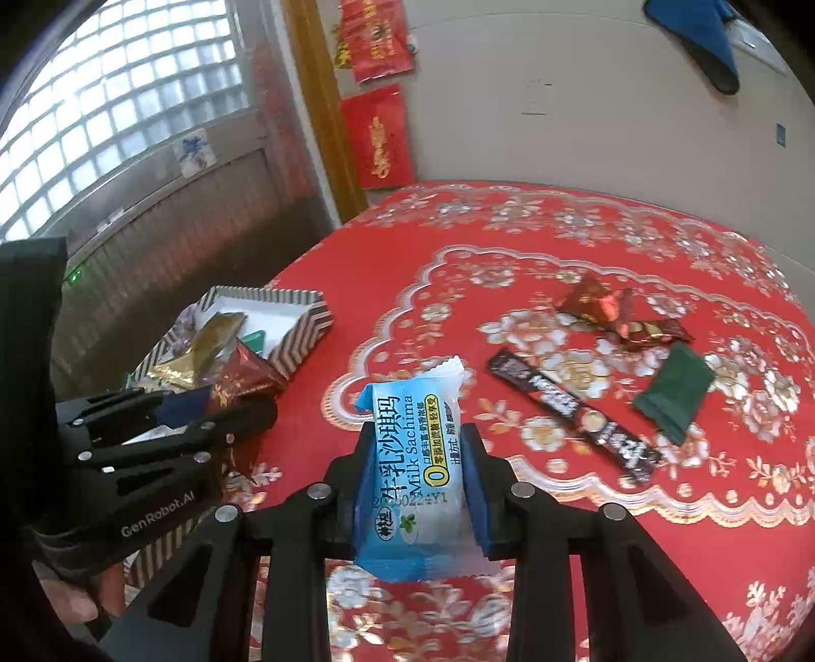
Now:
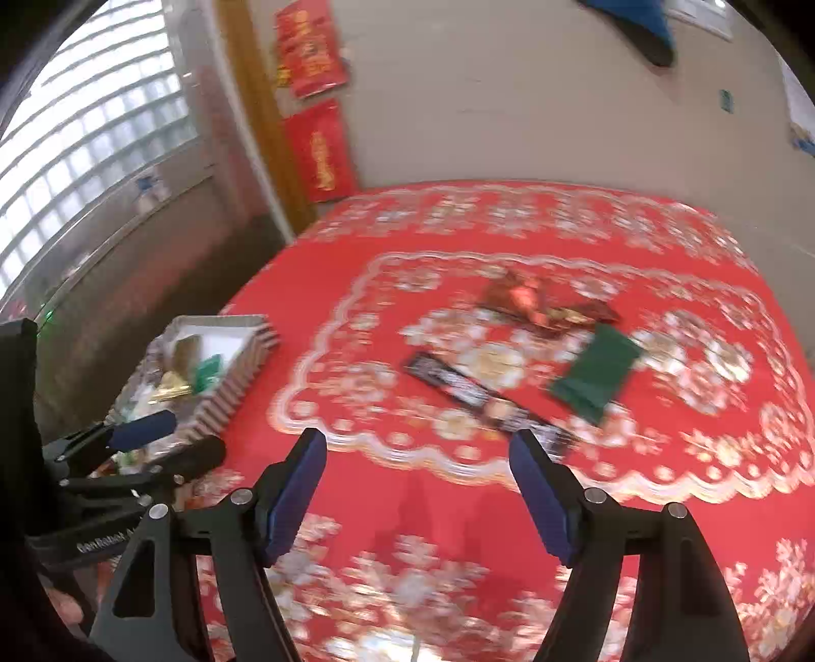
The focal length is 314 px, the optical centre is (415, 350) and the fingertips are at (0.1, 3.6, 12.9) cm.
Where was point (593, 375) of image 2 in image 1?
[678, 394]
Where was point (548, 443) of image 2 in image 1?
[635, 459]
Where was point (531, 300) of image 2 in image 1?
[614, 310]
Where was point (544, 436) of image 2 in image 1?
[631, 452]
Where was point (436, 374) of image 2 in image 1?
[526, 378]
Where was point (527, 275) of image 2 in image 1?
[603, 284]
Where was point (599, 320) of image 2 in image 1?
[676, 338]
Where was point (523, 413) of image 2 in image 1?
[614, 426]
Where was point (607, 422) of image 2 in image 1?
[688, 442]
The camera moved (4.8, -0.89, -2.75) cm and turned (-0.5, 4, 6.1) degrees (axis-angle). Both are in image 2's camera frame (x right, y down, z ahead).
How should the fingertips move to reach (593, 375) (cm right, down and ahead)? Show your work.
Match in image 1: (678, 394)
Lens distortion: too large to triangulate
Depth ≈ 21.6 cm
Right of the camera ≈ 13.9 cm
Down from the camera ≈ 1.9 cm
From the fingertips = (right, down, depth) - fingertips = (13.9, 1.9, 21.6) - (0.1, 3.6, 12.9) = (13.8, -1.7, 8.7) cm
Between the fingers? no
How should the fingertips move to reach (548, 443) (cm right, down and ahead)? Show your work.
Match in image 1: (635, 459)
Lens distortion: too large to triangulate
Depth ≈ 19.4 cm
Right of the camera ≈ 9.1 cm
Down from the camera ≈ 6.3 cm
From the fingertips = (right, down, depth) - fingertips = (9.1, 6.3, 19.4) - (0.1, 3.6, 12.9) = (9.0, 2.7, 6.5) cm
Between the fingers? no
